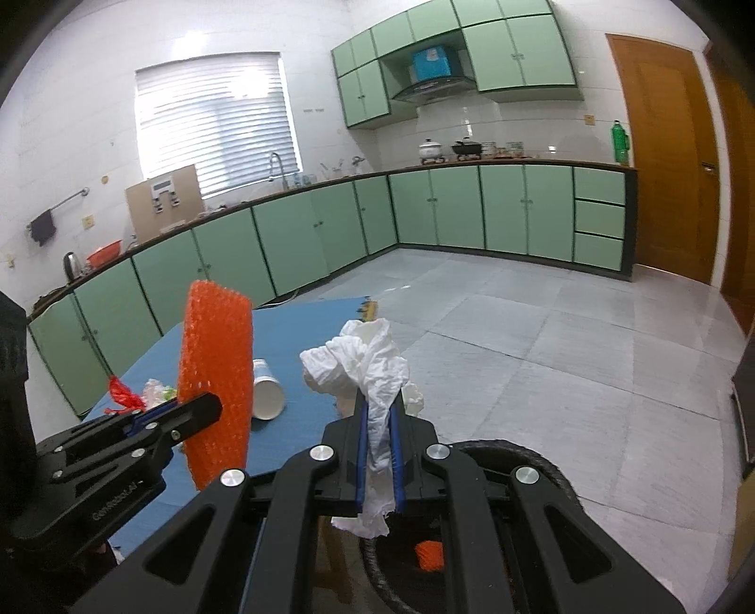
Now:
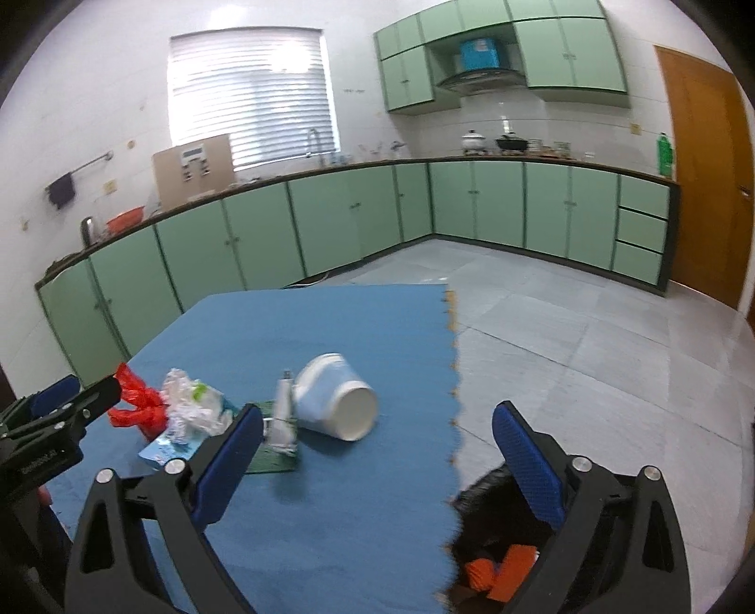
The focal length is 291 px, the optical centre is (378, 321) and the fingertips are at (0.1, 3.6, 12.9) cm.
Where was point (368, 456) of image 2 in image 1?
[276, 430]
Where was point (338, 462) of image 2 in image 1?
[256, 435]
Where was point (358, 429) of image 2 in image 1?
[270, 411]
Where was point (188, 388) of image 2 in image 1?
[161, 392]
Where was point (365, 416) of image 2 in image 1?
[276, 402]
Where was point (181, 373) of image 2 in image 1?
[156, 382]
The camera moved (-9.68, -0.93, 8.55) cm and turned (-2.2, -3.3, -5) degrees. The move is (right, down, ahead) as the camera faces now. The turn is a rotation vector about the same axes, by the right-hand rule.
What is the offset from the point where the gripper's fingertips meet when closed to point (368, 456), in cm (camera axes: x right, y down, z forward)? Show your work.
Same point in image 1: (276, 430)
Lens distortion: too large to triangulate
Estimated depth ≈ 21.6 cm
Right of the camera ≈ -0.8 cm
Down from the camera ≈ 10.8 cm
From the fingertips = (right, down, depth) - fingertips = (-0.8, 10.8, 21.6) - (0.1, 3.6, 12.9) = (-0.9, 7.2, 8.7) cm
Between the fingers? no
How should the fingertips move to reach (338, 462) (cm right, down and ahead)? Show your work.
Same point in image 1: (256, 435)
Lens distortion: too large to triangulate
Estimated depth ≈ 21.5 cm
Right of the camera ≈ -3.3 cm
Down from the camera ≈ 11.4 cm
From the fingertips = (right, down, depth) - fingertips = (-3.3, 11.4, 21.5) - (0.1, 3.6, 12.9) = (-3.4, 7.8, 8.6) cm
Between the fingers? no
